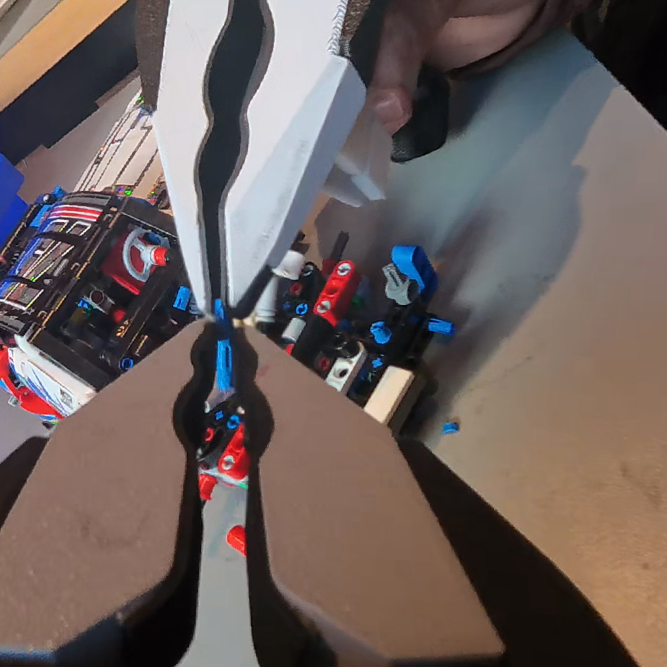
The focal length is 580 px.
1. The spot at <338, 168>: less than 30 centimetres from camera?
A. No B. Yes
B
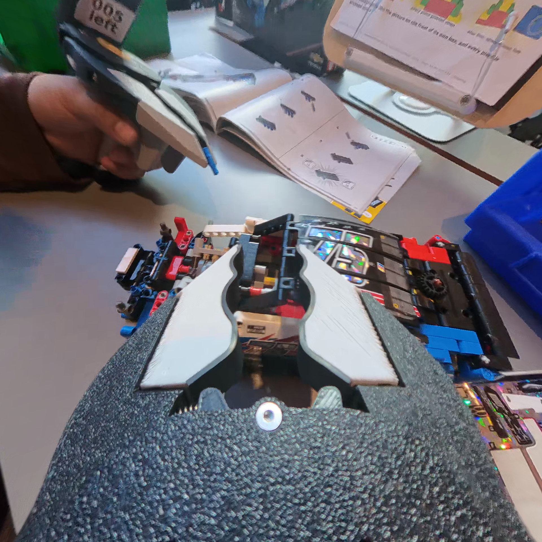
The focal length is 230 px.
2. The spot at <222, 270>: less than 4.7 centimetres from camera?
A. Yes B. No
B
